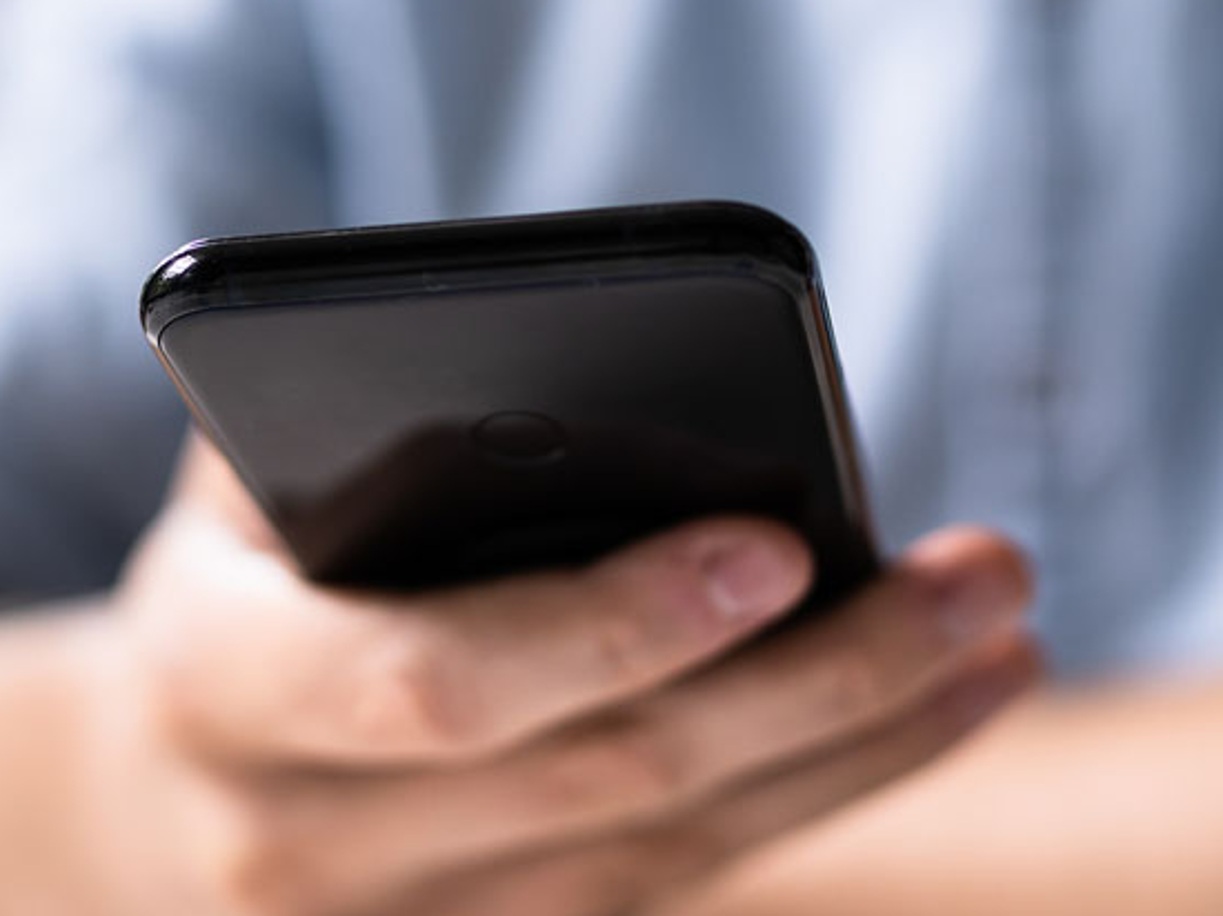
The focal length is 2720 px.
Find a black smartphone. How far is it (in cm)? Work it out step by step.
Position in the image: (516, 390)
Edges: (163, 363), (843, 403)
Span in pixels = sqrt((843 - 163)**2 + (403 - 363)**2) = 681 px
Physical span ~ 7.2 cm
Depth = focal length * physical span / span in pixels = 2720 * 7.2 / 681 = 28.8 cm
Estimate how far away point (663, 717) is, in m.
0.333
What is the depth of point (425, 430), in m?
0.295
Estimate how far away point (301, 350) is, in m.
0.281
